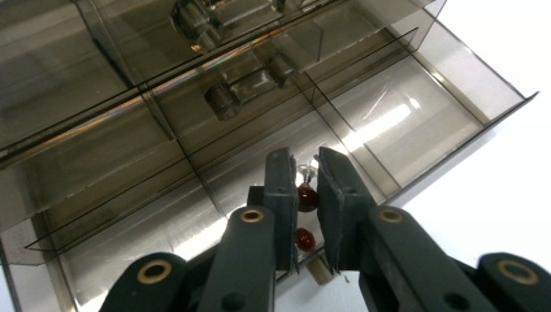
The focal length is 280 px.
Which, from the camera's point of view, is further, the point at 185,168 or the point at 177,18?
the point at 185,168

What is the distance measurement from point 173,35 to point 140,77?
0.051ft

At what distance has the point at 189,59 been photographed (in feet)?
0.277

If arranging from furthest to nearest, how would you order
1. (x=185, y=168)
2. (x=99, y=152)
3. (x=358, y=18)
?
(x=185, y=168) > (x=358, y=18) > (x=99, y=152)

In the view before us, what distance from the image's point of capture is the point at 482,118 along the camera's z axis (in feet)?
0.518

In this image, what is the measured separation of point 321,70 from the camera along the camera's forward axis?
0.519 ft

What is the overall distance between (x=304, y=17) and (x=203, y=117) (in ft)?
0.171

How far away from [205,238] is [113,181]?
0.183 feet

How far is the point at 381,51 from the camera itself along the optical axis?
0.171m

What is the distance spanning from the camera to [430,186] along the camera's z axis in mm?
144

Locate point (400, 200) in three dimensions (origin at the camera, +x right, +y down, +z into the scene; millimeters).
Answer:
(63, 22, 141)

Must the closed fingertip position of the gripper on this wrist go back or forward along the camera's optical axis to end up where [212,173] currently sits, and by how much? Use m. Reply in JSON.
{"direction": "forward", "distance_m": 0.032}

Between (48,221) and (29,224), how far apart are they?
0.011 meters

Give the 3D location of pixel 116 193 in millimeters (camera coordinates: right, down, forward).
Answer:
(-79, 18, 139)

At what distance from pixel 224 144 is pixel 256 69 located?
56 millimetres

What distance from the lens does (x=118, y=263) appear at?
129mm

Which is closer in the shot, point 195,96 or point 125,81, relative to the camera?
point 125,81

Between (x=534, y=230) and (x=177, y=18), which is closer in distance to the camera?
(x=177, y=18)

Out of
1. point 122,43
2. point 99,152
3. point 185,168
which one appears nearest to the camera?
point 122,43

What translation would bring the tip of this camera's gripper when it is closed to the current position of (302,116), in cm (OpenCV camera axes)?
(0.5, -3.0, 4.5)

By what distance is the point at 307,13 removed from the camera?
9.7 cm

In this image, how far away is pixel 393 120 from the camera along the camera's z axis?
0.158m

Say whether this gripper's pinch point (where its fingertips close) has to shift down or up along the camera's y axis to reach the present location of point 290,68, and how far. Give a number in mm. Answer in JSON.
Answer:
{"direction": "up", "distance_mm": 40}

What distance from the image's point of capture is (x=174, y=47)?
7.9 centimetres

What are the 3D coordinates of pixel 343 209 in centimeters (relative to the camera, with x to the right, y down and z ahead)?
(1.8, 1.5, 7.6)

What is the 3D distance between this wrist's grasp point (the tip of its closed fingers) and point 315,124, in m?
0.051

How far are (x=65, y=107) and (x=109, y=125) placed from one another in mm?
14
